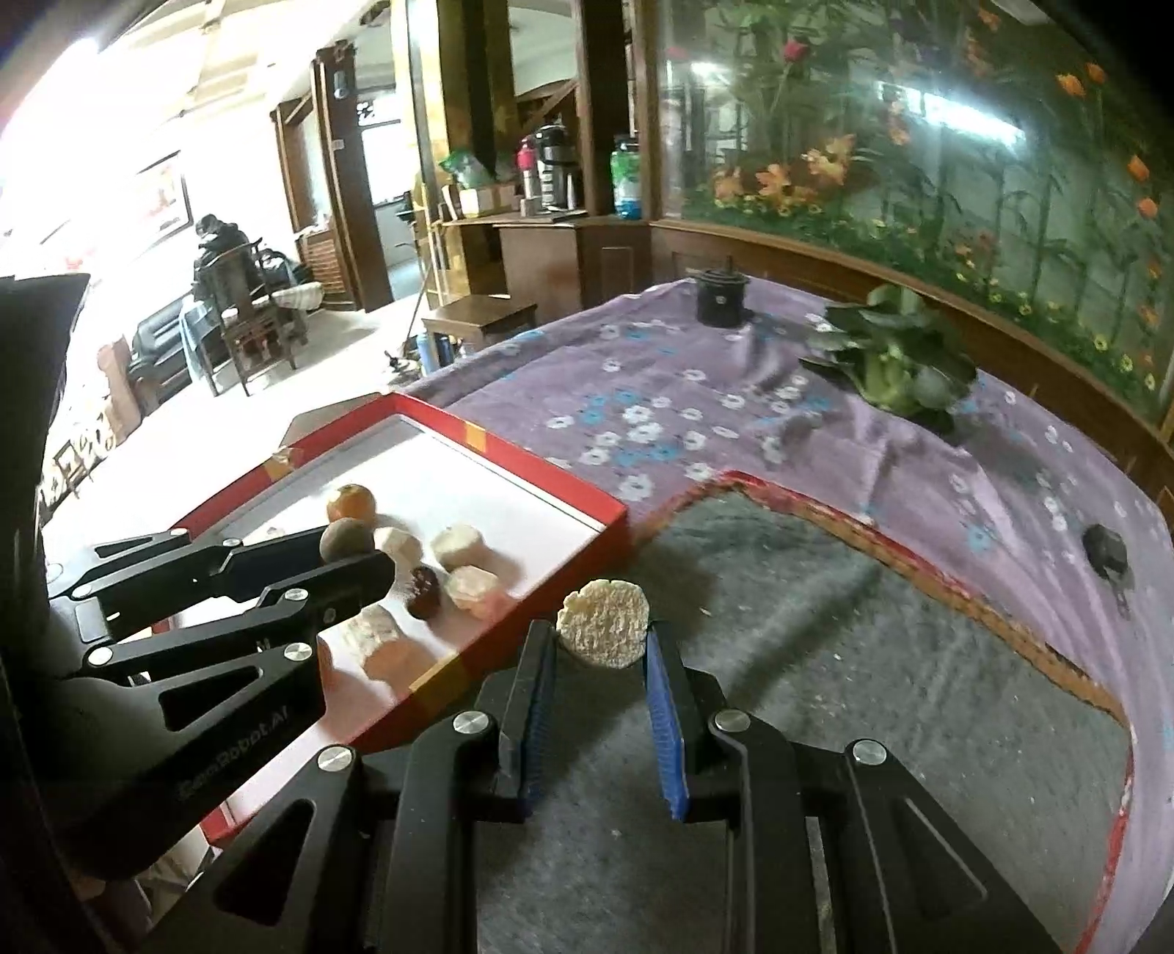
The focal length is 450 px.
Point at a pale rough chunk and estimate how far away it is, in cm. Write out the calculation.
Position in the image: (605, 617)
Edge pixels: (558, 616), (647, 628)
Size in pixels = √((647 − 558)² + (628 − 616)²) = 90 px
Real size ≈ 2.4 cm
Depth = focal length × real size / size in pixels = 450 × 2.4 / 90 = 12.0 cm
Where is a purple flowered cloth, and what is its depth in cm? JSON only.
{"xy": [642, 398], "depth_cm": 37.5}
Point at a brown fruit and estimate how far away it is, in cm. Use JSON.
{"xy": [352, 501], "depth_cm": 24.7}
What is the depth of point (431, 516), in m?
0.273
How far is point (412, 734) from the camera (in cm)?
16.6
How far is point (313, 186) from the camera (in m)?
2.768
